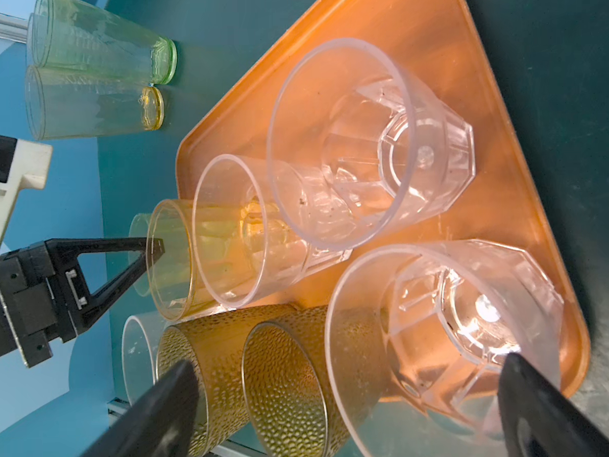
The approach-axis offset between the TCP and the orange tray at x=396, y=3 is 0.198 m.
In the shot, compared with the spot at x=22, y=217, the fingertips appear lower.
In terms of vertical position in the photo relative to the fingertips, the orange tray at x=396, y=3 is further up.
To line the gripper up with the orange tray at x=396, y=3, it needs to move 0.042 m right.
